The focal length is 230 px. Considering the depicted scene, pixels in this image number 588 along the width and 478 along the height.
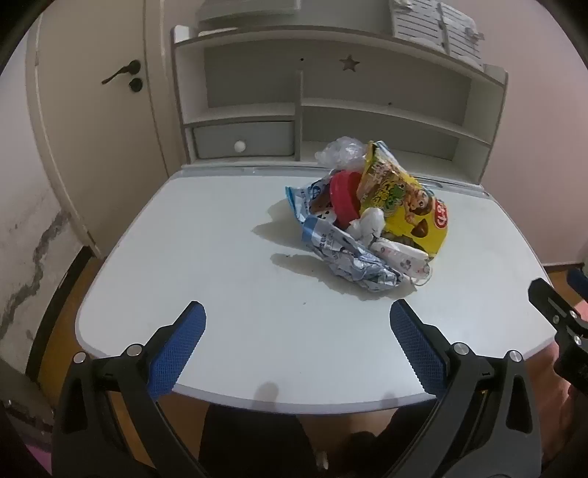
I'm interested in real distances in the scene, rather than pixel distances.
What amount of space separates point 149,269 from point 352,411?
283 millimetres

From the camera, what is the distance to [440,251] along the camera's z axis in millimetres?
279

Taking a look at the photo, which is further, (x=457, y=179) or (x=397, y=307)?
(x=457, y=179)

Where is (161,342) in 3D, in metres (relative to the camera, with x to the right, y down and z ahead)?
(-0.051, 0.040, 0.069)

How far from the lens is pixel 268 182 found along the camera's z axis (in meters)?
0.402

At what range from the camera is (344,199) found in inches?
10.36

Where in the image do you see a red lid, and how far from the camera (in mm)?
[344, 197], 263 mm

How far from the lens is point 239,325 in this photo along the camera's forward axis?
0.207 metres

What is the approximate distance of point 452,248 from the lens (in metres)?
0.284

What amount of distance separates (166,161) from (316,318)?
72.5 centimetres

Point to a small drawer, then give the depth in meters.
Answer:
[244, 142], 0.454 meters

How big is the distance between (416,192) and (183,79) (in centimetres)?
49.4

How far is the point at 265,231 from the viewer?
1.003ft

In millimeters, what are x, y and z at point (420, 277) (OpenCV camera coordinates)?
(136, 42, 217)

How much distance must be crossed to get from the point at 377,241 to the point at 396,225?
0.100ft

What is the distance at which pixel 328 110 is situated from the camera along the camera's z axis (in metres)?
0.386

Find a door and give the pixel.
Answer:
[103, 110]

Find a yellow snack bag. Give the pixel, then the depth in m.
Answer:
[408, 210], 0.237 m

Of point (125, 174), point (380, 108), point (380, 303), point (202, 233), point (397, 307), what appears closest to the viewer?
point (397, 307)

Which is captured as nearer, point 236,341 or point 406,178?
point 236,341

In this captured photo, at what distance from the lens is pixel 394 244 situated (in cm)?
24.6
